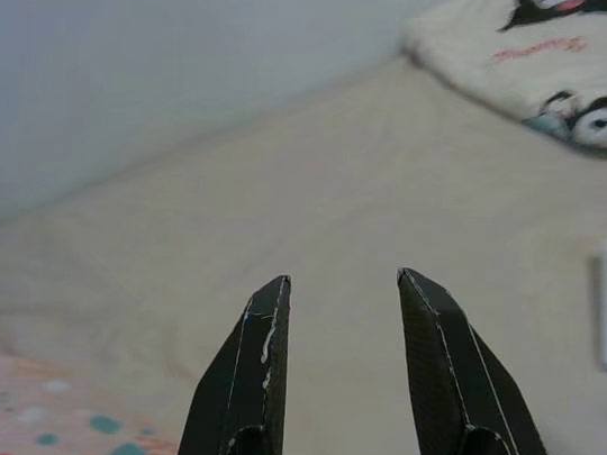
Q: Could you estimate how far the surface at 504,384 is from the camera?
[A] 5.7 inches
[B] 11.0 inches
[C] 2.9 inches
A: [C] 2.9 inches
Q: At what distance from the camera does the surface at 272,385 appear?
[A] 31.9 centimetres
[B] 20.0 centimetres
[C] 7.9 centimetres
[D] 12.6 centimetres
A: [C] 7.9 centimetres
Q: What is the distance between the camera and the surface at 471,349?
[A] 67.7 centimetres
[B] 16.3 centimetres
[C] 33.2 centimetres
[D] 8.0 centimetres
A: [D] 8.0 centimetres
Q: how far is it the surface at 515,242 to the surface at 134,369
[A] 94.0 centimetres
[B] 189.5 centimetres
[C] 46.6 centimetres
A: [C] 46.6 centimetres
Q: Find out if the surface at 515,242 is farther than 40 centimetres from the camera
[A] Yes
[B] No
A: [A] Yes
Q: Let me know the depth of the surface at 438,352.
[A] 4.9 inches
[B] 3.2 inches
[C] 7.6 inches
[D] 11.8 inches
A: [B] 3.2 inches
